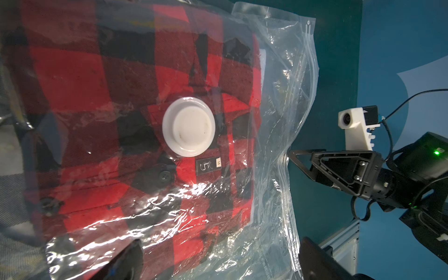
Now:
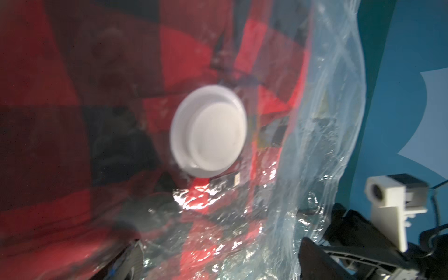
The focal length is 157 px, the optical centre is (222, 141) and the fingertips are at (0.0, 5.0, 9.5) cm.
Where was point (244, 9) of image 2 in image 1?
[205, 50]
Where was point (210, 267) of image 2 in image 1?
[203, 231]
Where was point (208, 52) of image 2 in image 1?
[186, 76]
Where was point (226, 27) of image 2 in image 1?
[195, 61]
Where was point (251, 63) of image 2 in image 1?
[216, 80]
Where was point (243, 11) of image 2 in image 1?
[204, 51]
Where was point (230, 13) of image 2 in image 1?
[196, 53]
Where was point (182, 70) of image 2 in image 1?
[169, 89]
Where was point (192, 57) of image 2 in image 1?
[176, 80]
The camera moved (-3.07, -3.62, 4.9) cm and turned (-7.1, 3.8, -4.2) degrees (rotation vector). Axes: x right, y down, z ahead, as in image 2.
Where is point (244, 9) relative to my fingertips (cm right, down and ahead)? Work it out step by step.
Same point in image 1: (205, 50)
Lens distortion: small
Corrected for the turn = (205, 50) rotated by (7.1, -3.8, 4.2) degrees = (201, 19)
Parallax in x = 201 - 244 = -43 px
Pixels from centre = 201 - 222 = -21 px
Depth = (focal length · move right - pixels from centre · move ahead) / parallax = (157 · (-3.07) - (-21) · 4.9) / (-43) = (-481.99 - (-102.9)) / (-43) = -379.09 / (-43) = 8.8 cm
Right of the camera ≈ 1.2 cm
Down from the camera ≈ -7.0 cm
Offset = (right, down, depth) - fingertips = (1.2, -7.0, 8.8) - (0.0, 5.0, 9.5) = (1.2, -12.0, -0.7) cm
Between the fingers? no
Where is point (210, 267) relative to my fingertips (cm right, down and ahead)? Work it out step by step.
Same point in image 1: (203, 231)
Lens distortion: small
Corrected for the turn = (203, 231) rotated by (7.1, -3.8, 4.2) degrees = (188, 206)
Parallax in y = 206 - 267 = -61 px
Pixels from centre = 206 - 141 = 65 px
Depth = (focal length · move down - pixels from centre · move ahead) / parallax = (157 · (-3.62) - 65 · 4.9) / (-61) = (-568.34 - 318.5) / (-61) = -886.84 / (-61) = 14.5 cm
Right of the camera ≈ -1.1 cm
Down from the camera ≈ 10.9 cm
Offset = (right, down, depth) - fingertips = (-1.1, 10.9, 14.5) - (0.0, 5.0, 9.5) = (-1.1, 5.9, 5.0) cm
Between the fingers? no
